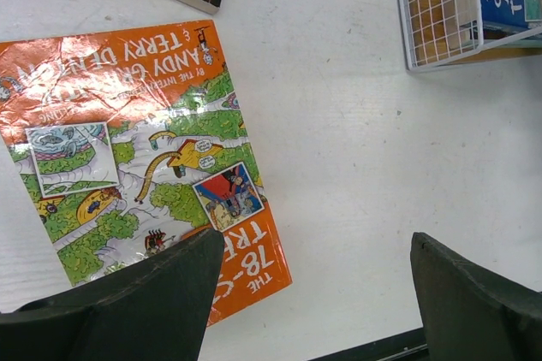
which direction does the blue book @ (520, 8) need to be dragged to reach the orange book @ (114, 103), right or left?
left

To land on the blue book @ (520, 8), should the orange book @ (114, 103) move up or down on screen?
up

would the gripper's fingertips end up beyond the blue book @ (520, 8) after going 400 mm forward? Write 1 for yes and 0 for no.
1

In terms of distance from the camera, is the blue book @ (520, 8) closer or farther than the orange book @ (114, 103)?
farther

